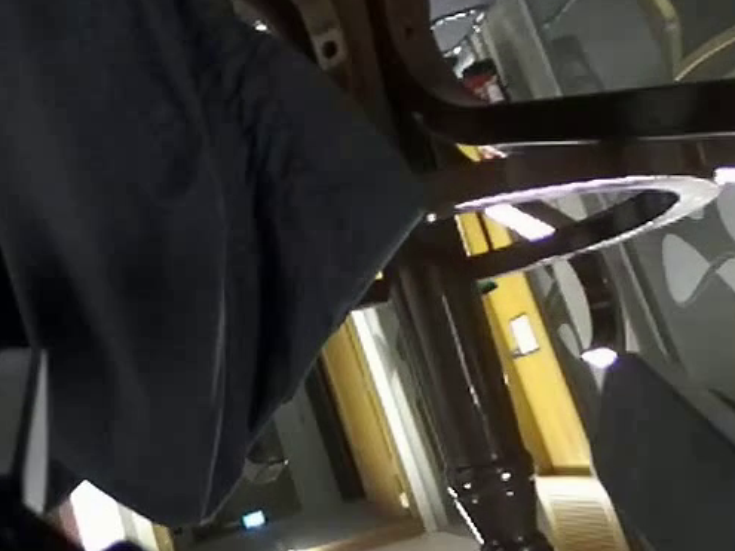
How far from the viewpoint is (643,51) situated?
14.329 feet

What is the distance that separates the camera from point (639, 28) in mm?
4374

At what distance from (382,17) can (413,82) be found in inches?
1.53

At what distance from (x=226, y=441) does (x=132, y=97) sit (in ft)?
0.384

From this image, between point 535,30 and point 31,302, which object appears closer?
point 31,302

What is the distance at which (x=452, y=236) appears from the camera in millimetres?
539

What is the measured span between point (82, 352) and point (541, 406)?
20.262 ft

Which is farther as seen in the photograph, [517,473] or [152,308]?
[517,473]

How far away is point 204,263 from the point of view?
28.2cm

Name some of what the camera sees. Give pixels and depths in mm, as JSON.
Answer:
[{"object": "jacket", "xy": [77, 134], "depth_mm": 262}]

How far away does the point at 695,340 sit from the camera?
4.492 m

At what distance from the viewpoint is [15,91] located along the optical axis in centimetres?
25.7

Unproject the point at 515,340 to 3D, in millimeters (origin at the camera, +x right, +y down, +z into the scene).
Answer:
(825, 381, 6342)

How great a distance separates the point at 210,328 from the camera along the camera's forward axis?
0.289 m

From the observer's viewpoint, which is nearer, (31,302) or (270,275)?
(31,302)

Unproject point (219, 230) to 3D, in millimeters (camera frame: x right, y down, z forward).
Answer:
(-41, -12, 283)

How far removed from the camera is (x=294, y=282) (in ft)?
1.163

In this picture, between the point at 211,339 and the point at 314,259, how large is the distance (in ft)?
0.244
